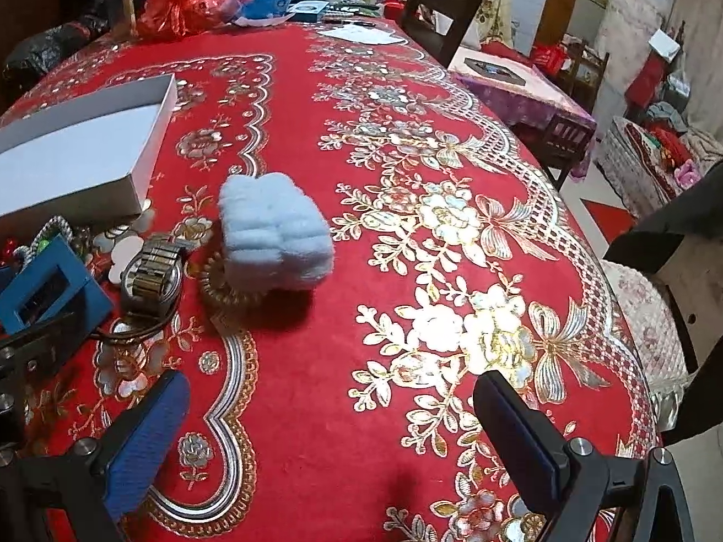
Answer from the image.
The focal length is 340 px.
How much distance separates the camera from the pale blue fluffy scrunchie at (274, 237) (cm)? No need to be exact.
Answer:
Around 15 centimetres.
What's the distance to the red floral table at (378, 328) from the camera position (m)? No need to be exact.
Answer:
Around 0.18 metres.
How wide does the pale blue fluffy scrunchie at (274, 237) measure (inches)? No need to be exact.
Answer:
Around 2 inches.
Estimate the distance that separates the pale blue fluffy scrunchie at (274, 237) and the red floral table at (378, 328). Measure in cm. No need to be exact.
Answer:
Around 7 centimetres.
